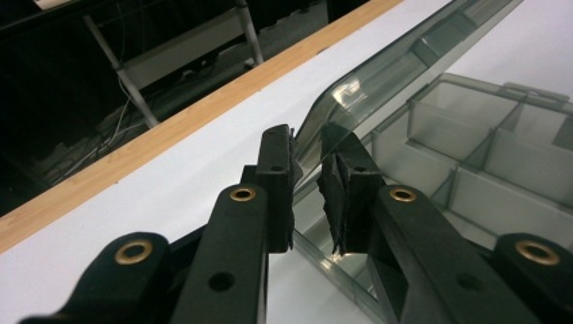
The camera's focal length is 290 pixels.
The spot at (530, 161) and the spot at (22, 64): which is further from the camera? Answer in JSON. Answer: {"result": "spot at (22, 64)"}
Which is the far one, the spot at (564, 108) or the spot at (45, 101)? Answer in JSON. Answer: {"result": "spot at (45, 101)"}
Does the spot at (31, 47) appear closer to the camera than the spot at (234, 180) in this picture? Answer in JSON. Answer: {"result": false}
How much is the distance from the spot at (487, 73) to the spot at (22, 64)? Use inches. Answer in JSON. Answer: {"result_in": 77.3}
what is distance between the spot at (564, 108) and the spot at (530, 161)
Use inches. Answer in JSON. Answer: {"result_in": 2.1}
